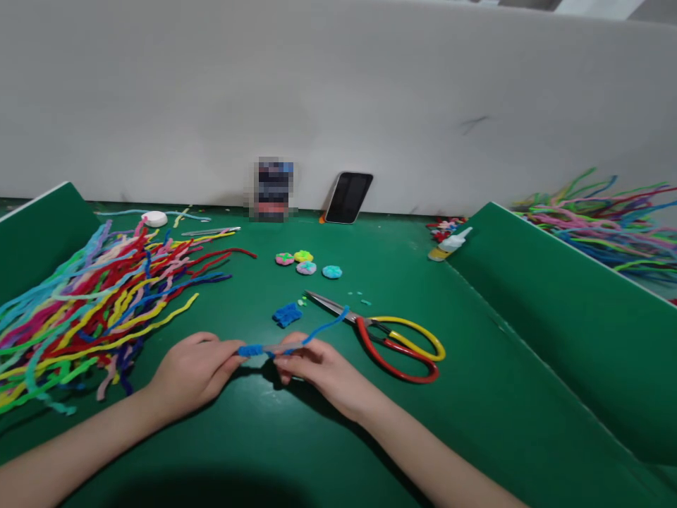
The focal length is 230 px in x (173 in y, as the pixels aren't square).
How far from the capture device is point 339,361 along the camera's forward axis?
23.6 centimetres

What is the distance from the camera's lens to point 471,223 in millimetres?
499

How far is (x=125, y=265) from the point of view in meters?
0.266

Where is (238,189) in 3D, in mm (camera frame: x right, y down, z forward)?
(-211, -188, 457)

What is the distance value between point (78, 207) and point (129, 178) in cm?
18.1

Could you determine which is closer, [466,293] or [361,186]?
[466,293]

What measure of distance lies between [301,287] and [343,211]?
282 millimetres

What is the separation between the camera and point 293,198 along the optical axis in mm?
509

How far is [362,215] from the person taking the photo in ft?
2.088

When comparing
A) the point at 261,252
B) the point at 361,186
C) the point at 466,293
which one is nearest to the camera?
the point at 261,252

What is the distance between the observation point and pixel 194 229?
41.5 cm

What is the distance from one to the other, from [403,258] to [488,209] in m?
0.163

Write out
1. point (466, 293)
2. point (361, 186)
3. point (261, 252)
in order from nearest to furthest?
point (261, 252) → point (466, 293) → point (361, 186)

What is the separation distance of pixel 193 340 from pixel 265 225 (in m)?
0.352

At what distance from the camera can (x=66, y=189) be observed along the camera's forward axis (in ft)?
0.762

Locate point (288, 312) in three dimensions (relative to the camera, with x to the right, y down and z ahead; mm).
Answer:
(-70, 110, 317)

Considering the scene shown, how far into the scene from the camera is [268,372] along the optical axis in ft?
0.808

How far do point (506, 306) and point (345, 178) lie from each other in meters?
0.399

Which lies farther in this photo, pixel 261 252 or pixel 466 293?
pixel 466 293

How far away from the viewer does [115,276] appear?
0.799ft

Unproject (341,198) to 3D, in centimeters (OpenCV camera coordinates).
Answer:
(0.3, -16.3, 53.6)

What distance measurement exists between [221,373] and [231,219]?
1.330 feet
